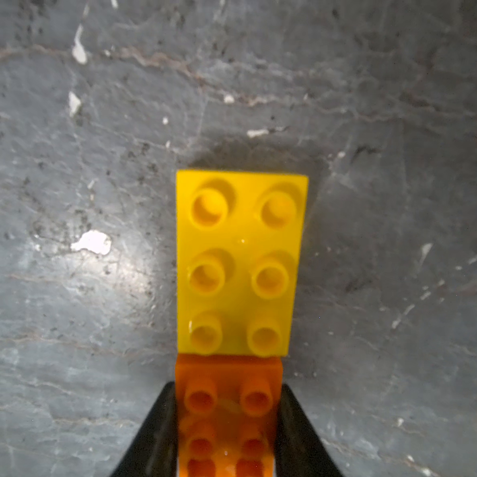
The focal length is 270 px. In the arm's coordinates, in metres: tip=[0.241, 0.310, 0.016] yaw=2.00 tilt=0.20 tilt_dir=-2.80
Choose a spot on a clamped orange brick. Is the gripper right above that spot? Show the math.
Clamped orange brick: at (228, 421)
Spot straight below the gripper: (232, 396)
Offset right in the picture ≈ -0.001 m
Offset up in the picture ≈ 0.003 m
Picture right, in the arm's axes = (cos(yaw), sin(yaw)) = (cos(2.00), sin(2.00)) = (-0.416, 0.909)
Picture up, in the arm's axes = (-sin(yaw), cos(yaw)) = (-0.909, -0.416)
Move = offset right × picture right + offset up × picture up = -0.001 × (-0.416, 0.909) + 0.003 × (-0.909, -0.416) = (-0.002, -0.002) m
Target = tip + move = (0.241, 0.310) + (-0.002, -0.002) = (0.239, 0.308) m
Distance to move = √((-0.002)² + (-0.002)²) = 0.003 m
Lined up (within 0.02 m)? 0.003 < 0.02, so yes
